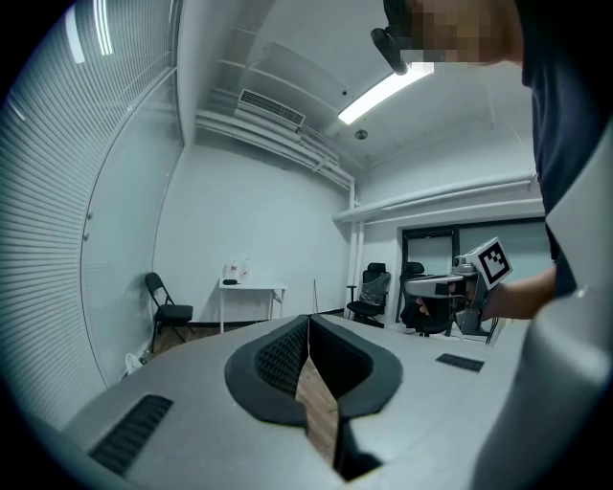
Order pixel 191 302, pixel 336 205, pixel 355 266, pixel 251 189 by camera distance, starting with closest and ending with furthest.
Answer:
pixel 191 302
pixel 251 189
pixel 355 266
pixel 336 205

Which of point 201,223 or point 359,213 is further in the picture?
point 359,213

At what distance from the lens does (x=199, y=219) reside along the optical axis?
1692 mm

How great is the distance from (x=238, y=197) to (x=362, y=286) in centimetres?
258.4

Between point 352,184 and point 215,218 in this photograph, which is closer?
point 215,218

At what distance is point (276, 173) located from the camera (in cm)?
239.6

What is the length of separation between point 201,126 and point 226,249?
184.7cm

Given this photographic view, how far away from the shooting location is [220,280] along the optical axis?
1.74 m

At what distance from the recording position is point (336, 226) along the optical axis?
10.305 feet

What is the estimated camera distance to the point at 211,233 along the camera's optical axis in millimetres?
1779

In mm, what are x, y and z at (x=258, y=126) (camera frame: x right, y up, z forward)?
(-720, 1668, 1670)

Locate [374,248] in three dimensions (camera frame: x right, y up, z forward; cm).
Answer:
(130.7, -9.6, 270.5)

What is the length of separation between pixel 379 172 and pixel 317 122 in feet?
5.20

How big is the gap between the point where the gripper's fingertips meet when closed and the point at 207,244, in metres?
2.15

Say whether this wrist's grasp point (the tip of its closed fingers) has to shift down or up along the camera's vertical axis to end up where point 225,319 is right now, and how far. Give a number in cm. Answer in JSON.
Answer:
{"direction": "down", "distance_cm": 106.4}

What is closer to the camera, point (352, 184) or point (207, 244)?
point (207, 244)

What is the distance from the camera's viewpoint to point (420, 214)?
6.752ft

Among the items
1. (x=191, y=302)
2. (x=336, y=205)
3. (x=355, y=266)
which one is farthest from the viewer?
(x=336, y=205)

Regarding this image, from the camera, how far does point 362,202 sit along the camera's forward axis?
2934mm

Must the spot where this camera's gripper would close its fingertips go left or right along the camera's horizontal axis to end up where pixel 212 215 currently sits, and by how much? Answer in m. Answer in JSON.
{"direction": "left", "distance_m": 1.359}

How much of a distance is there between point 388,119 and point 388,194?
1359 millimetres

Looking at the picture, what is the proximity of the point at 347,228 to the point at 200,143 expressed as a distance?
3.31 metres

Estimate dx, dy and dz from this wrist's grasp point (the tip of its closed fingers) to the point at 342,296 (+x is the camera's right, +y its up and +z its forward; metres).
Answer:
(0.761, -1.153, 3.035)

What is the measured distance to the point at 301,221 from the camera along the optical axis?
8.577ft

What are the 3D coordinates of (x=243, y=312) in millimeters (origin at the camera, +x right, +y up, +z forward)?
(-991, -1056, 1978)

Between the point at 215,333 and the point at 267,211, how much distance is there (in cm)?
196.2

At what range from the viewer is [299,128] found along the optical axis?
203.8 cm
